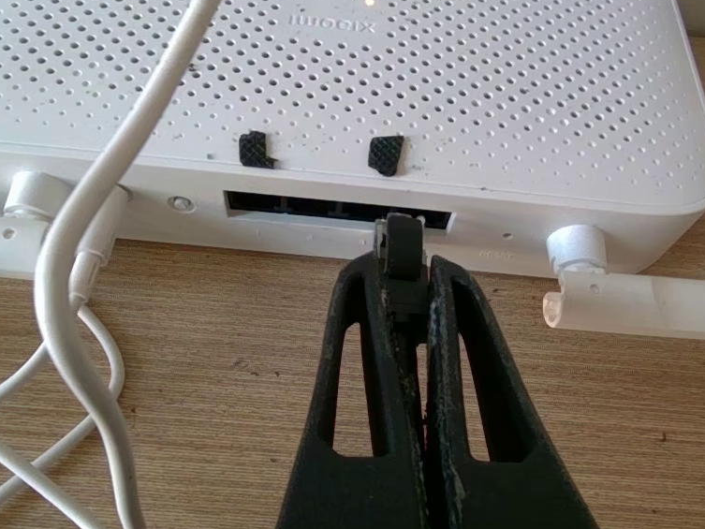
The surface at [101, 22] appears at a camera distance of 16.1 cm.
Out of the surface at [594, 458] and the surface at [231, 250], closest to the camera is the surface at [594, 458].
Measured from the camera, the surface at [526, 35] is 16.8 cm away.
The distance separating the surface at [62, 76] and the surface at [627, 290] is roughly 14.6 cm.
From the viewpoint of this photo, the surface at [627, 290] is 14.2 cm away.
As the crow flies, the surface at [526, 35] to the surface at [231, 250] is 10.0 cm.
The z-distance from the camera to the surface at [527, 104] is 15.5 cm.
